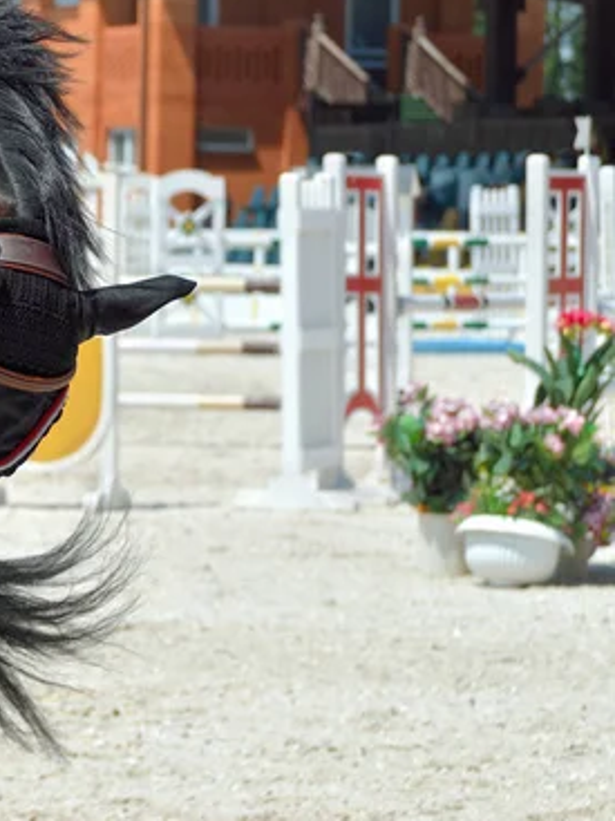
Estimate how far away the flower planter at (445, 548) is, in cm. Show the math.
Edge pixels: (435, 512), (447, 575)
Real size ~ 25.7 cm
Size in pixels = sqrt((447 - 435)**2 + (575 - 512)**2) = 64 px
Focal length ~ 3790 px
Distance = focal length * real size / size in pixels = 3790 * 25.7 / 64 = 1521.9 cm
